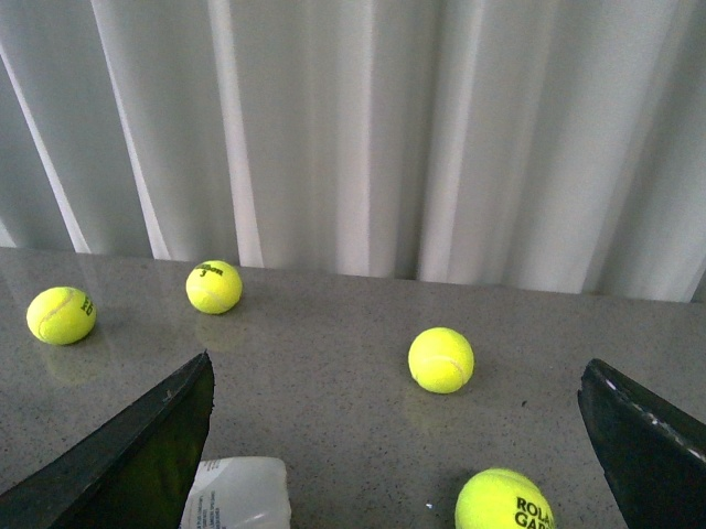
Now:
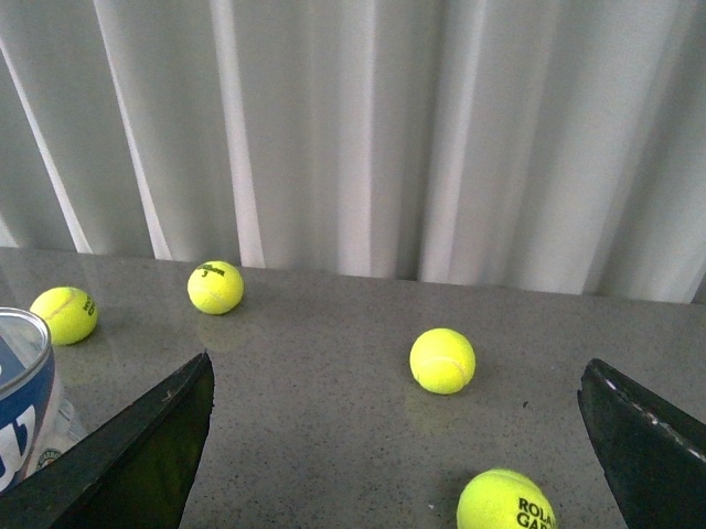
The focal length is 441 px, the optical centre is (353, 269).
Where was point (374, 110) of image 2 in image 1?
[372, 109]
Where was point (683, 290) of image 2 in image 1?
[682, 289]
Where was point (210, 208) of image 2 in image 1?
[208, 208]
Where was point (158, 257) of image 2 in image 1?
[156, 257]
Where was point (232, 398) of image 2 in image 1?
[230, 398]
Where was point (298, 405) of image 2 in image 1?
[296, 404]
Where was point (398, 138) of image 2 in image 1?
[397, 137]
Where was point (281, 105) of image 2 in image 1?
[279, 104]
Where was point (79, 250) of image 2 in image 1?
[78, 250]
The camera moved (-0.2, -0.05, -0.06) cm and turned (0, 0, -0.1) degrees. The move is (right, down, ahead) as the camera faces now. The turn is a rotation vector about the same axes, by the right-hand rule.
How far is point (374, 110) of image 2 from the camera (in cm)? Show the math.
Match in image 1: (372, 109)
Lens distortion: small
With the camera's turn undone = (372, 109) rotated by (0, 0, 0.1) degrees = (372, 109)
Disparity in x = 372 − 374 = -2 px, too small to triangulate
Depth by eye ≈ 53.1 cm
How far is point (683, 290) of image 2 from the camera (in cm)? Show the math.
Match in image 1: (682, 289)
Lens distortion: small
With the camera's turn undone = (682, 289) rotated by (0, 0, 0.1) degrees = (682, 290)
Disparity in x = 682 − 683 = -1 px, too small to triangulate
Depth by eye ≈ 63.3 cm
